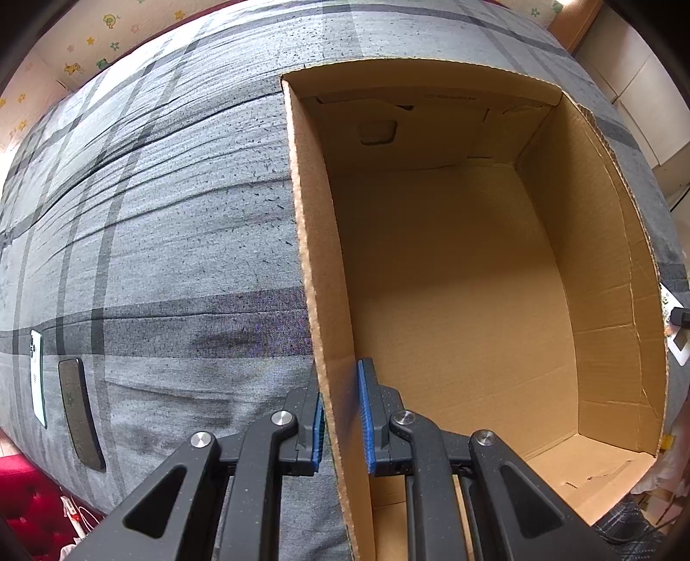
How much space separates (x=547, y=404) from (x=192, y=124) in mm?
508

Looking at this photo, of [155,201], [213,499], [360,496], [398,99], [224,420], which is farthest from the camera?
[155,201]

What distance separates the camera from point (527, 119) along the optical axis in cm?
14.1

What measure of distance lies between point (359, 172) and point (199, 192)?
161 millimetres

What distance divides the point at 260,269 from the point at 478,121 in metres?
0.215

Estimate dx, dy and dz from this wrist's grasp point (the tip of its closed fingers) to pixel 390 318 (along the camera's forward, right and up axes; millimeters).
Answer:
(61, 37, 19)

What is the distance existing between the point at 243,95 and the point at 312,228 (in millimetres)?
305

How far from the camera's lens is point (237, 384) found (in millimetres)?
193

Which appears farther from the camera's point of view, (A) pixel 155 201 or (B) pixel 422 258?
(A) pixel 155 201

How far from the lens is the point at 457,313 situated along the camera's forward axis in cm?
18.8

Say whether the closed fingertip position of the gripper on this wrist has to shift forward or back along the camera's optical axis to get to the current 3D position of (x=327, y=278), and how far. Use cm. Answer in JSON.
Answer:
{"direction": "back", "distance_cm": 2.9}

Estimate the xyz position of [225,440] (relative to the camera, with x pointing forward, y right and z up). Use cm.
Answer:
(7.0, -3.6, -4.5)

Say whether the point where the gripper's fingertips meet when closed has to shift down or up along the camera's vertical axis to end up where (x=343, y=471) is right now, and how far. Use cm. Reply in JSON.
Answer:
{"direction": "down", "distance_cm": 2.3}

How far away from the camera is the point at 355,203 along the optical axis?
8.23 inches

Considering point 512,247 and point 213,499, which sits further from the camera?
point 512,247

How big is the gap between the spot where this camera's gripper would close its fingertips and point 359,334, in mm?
63

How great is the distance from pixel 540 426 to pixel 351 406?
198mm

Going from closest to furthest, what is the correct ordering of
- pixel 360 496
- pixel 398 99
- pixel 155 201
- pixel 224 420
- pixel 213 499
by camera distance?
pixel 213 499
pixel 360 496
pixel 398 99
pixel 224 420
pixel 155 201

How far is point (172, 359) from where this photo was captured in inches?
7.83

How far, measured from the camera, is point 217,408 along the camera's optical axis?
0.618ft

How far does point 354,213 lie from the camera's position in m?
0.208

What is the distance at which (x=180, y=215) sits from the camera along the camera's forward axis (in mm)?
228

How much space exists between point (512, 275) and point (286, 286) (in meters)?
0.189

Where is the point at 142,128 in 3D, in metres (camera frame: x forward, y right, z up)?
(0.269, -0.314, 0.269)

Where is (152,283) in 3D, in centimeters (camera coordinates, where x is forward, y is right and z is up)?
(21.5, -18.5, 1.4)

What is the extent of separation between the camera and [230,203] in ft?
0.735

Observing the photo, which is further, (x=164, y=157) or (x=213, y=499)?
(x=164, y=157)
